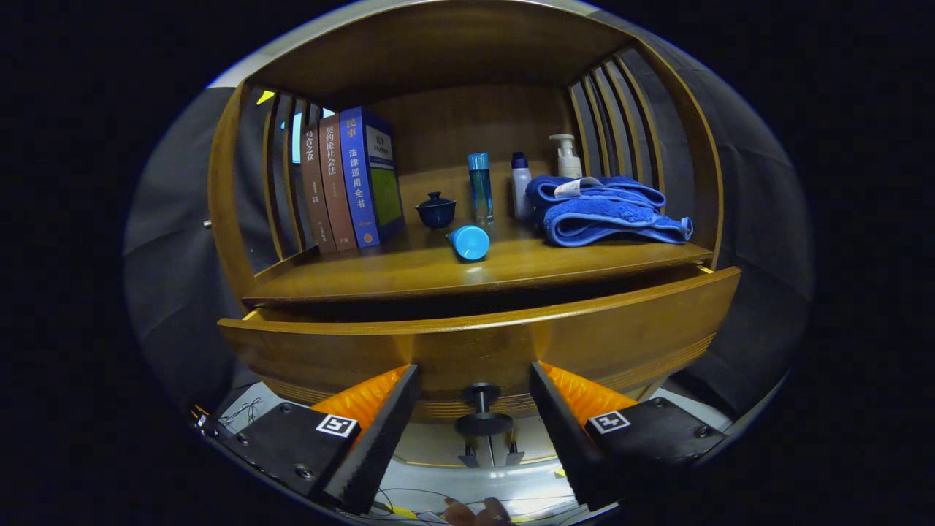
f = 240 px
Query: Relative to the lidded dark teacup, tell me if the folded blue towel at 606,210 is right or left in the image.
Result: right
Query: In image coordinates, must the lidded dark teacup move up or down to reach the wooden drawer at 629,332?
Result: down
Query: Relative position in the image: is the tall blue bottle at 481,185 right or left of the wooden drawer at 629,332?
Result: left
